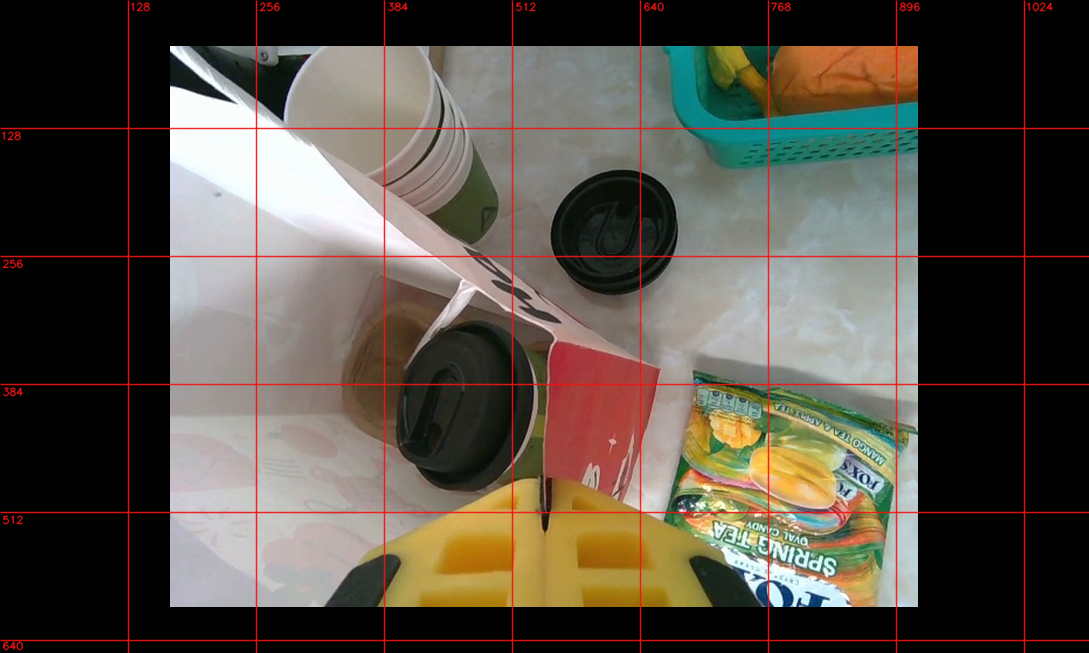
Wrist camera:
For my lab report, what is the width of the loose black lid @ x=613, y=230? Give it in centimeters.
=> Approximately 9.0 cm.
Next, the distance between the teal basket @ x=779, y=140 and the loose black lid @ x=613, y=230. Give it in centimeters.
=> Approximately 12.7 cm.
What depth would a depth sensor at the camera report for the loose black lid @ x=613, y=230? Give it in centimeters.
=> Approximately 34.4 cm.
